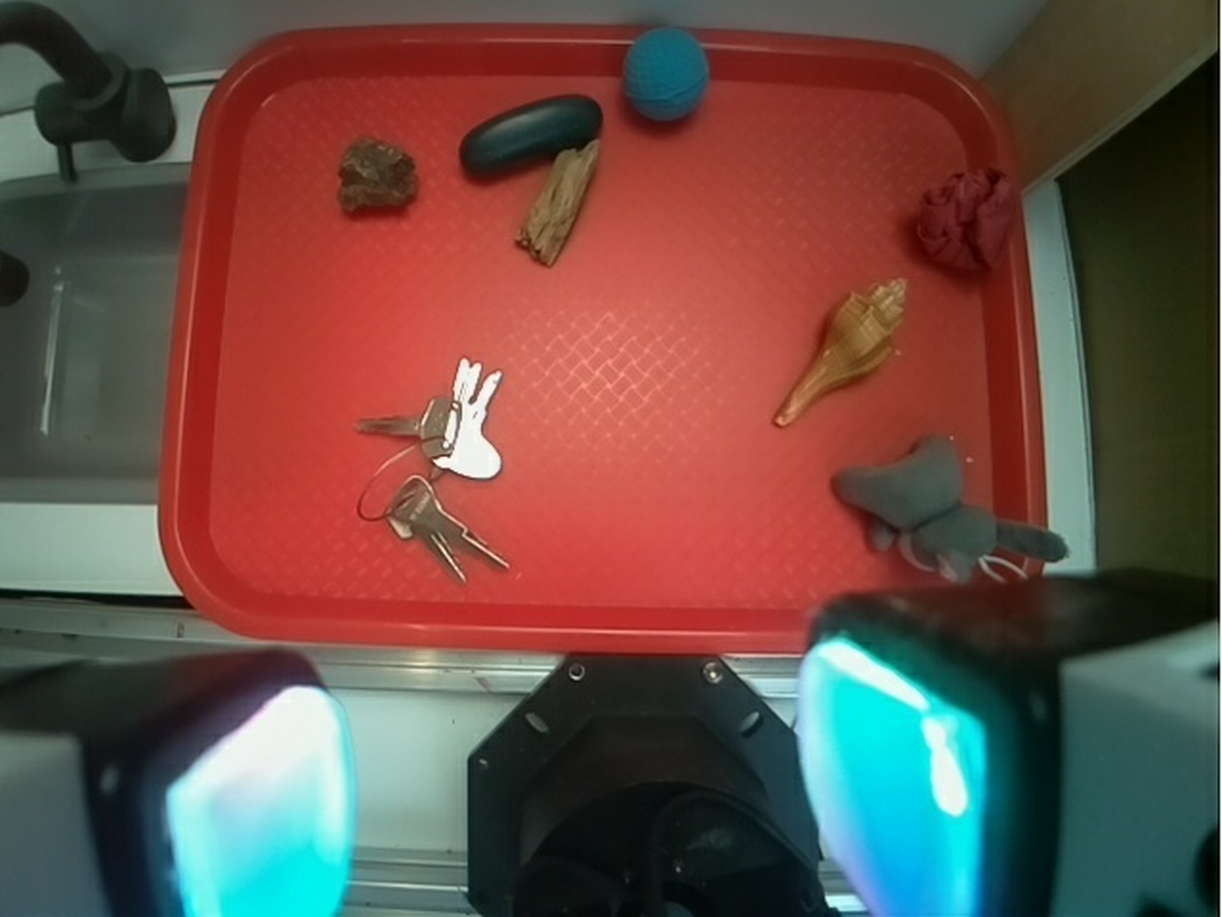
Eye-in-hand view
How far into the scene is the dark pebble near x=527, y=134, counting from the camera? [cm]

About 30.1 cm from the camera.

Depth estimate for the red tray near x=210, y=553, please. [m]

Around 0.299 m.

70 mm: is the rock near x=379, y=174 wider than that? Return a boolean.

false

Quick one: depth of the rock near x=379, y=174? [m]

Somewhere near 0.301 m.

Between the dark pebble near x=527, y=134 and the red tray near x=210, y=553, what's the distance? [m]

Around 0.255 m.

